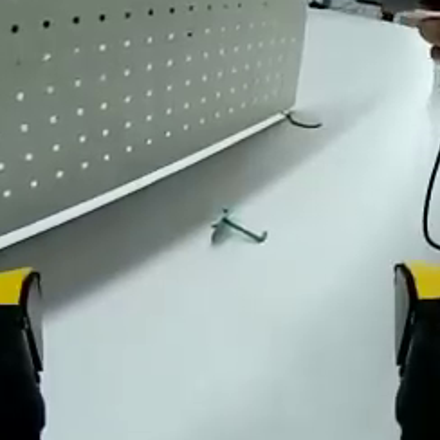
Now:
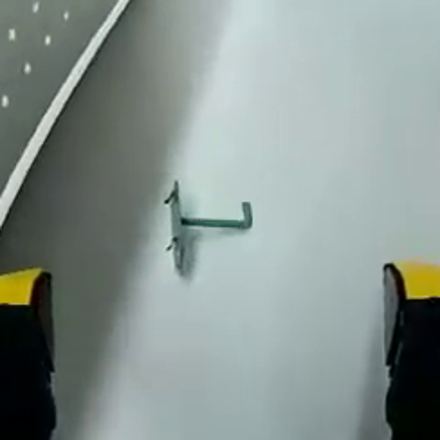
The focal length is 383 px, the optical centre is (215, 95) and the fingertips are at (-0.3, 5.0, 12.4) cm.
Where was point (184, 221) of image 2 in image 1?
[225, 220]
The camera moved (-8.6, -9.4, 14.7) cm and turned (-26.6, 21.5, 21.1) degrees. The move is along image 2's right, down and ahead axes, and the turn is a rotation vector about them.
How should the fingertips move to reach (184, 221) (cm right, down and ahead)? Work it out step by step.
Match in image 1: (225, 220)
Lens distortion: small
Without the rotation = (225, 220) rotated by (26.6, -21.5, -21.1) degrees = (92, 56)
Shift in y = 56 - 221 = -165 px
Pixels from centre = 56 - 95 = -39 px
Depth = (focal length × move down - pixels from centre × move ahead) / shift = (383 × (-9.4) - (-39) × 14.7) / (-165) = (-3600.2 - (-573.3)) / (-165) = -3026.9 / (-165) = 18.3 cm
Right of the camera ≈ -1.6 cm
Down from the camera ≈ 6.3 cm
Offset = (right, down, depth) - fingertips = (-1.6, 6.3, 18.3) - (-0.3, 5.0, 12.4) = (-1.3, 1.3, 5.9) cm
Would the fingertips close on that exact spot? no
